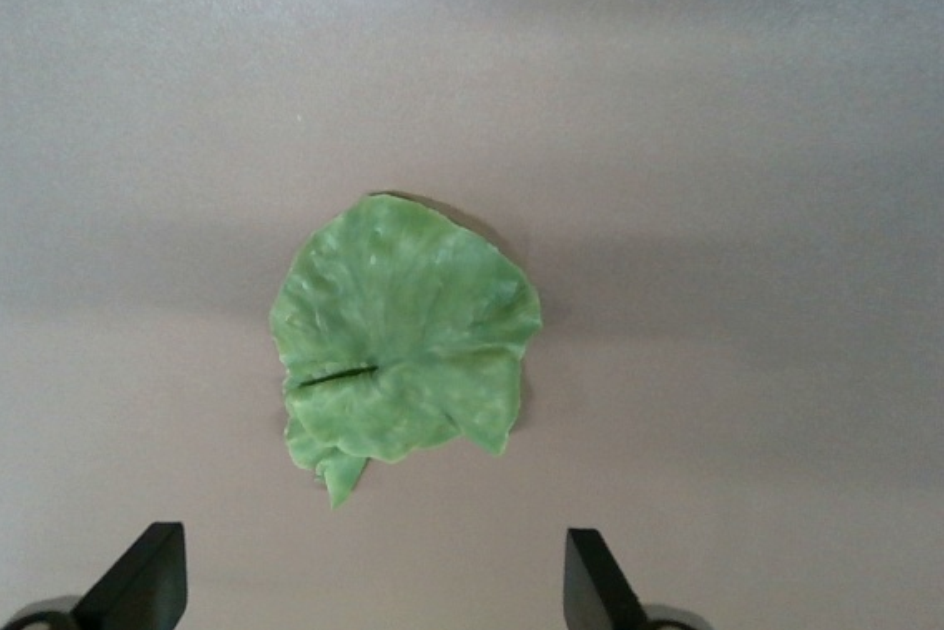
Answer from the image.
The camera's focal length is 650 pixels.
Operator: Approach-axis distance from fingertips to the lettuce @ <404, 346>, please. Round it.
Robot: 8 centimeters
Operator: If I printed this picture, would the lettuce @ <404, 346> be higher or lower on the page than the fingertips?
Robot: higher
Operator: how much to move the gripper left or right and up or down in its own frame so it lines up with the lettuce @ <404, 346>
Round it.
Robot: right: 1 centimeter, up: 4 centimeters
